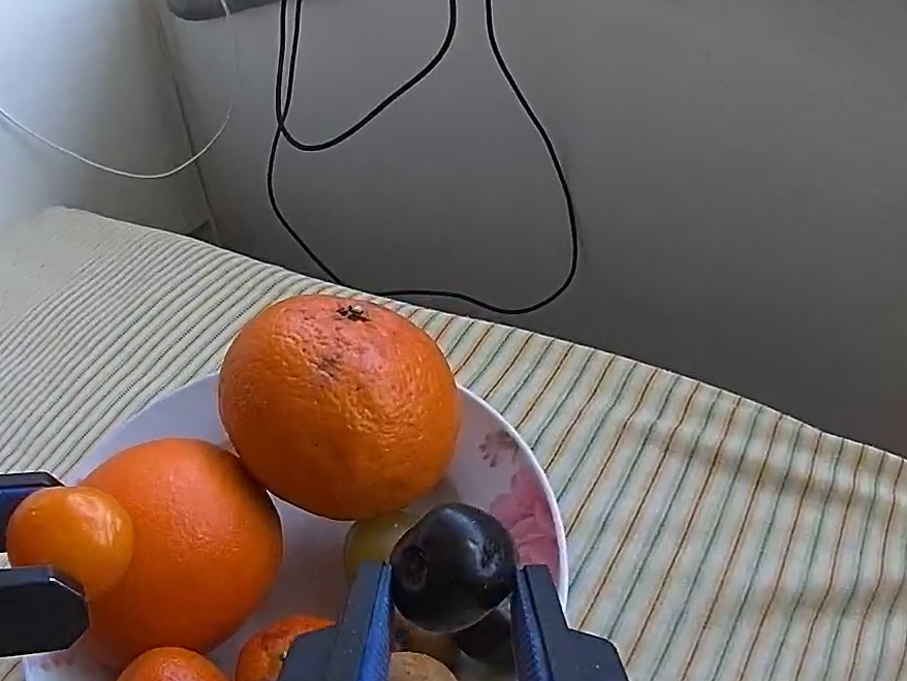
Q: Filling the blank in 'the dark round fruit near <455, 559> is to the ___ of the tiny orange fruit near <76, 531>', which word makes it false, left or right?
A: Left
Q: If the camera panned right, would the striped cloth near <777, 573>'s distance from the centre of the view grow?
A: No
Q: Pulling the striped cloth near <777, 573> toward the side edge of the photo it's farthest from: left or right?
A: Left
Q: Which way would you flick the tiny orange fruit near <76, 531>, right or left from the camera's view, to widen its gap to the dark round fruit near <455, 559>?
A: Left
